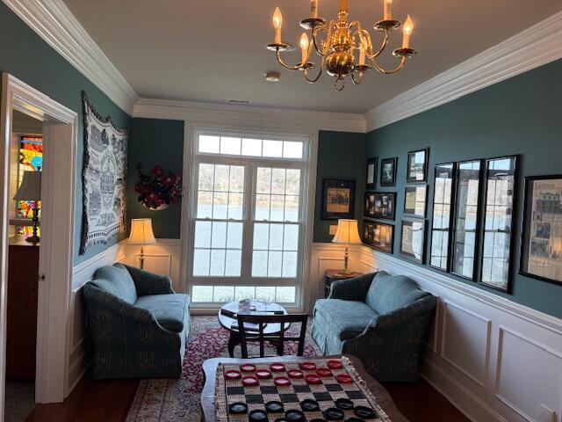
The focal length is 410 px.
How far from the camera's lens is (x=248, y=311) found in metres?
3.88

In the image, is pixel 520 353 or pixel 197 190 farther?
pixel 197 190

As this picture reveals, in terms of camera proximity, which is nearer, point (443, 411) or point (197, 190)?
point (443, 411)

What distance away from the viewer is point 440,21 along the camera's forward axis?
2.56 m

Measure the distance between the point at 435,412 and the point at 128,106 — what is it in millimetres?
4451

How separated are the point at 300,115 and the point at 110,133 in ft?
7.90

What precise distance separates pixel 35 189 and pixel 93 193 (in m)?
0.44

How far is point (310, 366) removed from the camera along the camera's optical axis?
225 cm

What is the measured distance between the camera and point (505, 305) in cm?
284

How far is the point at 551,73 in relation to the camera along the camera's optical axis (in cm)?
256

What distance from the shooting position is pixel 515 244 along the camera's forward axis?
2.79 meters

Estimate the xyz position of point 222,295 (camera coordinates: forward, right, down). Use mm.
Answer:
(5543, -790, 1146)

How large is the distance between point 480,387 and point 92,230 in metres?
3.41

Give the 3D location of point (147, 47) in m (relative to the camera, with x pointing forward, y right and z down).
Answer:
(3.25, -1.05, -1.30)

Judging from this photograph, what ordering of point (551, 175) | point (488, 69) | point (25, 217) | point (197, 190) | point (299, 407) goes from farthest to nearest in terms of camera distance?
1. point (197, 190)
2. point (25, 217)
3. point (488, 69)
4. point (551, 175)
5. point (299, 407)

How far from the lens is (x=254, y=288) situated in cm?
561

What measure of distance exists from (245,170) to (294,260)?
4.59ft

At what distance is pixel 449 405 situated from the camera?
10.9ft

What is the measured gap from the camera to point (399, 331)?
351 cm

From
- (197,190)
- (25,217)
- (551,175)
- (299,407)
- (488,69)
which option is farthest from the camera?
(197,190)

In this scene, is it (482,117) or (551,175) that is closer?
(551,175)

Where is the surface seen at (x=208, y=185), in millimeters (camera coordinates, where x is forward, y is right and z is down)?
(5434, -961, -343)

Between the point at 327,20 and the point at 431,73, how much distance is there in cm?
137
